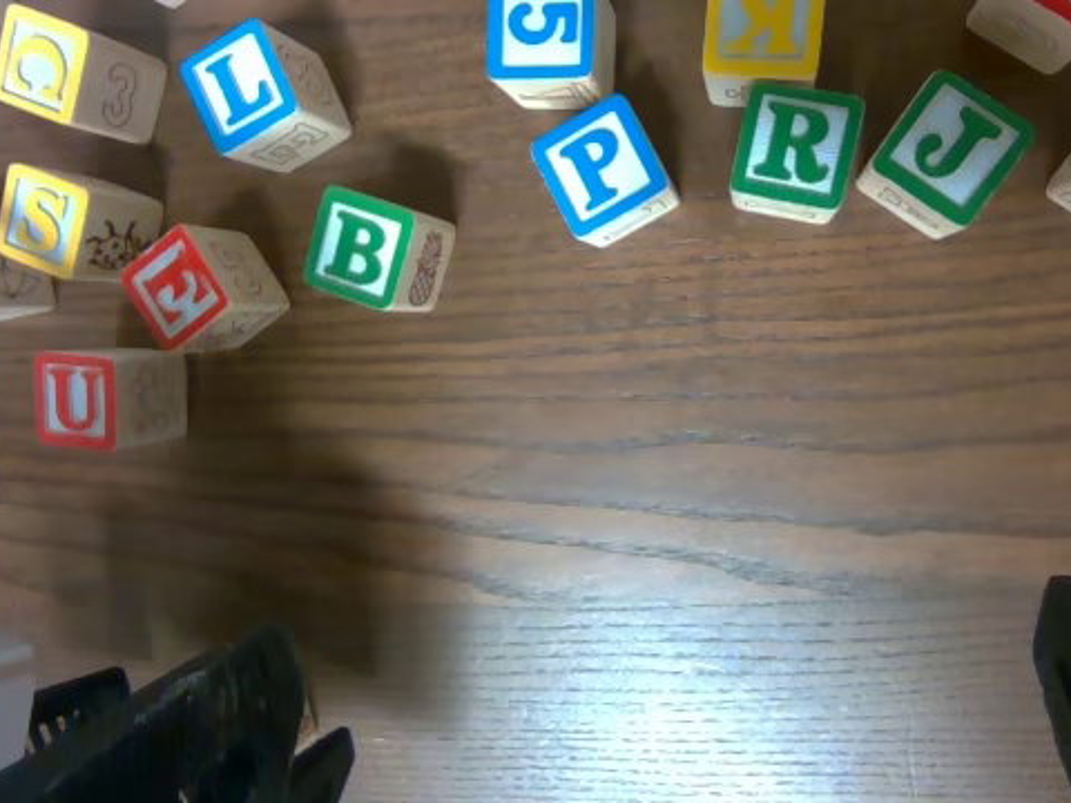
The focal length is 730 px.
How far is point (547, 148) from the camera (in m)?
0.199
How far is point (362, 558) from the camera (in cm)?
25.6
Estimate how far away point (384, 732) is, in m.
0.263
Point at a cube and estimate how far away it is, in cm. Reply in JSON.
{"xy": [951, 152], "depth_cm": 18.2}
